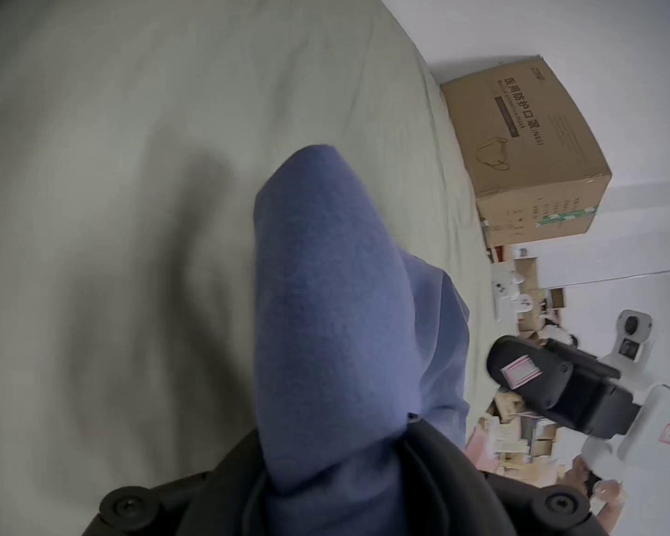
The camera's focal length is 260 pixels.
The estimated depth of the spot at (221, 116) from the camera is 10.3 centimeters.
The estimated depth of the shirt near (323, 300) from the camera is 6.6 centimeters.
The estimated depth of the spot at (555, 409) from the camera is 11.1 centimeters.
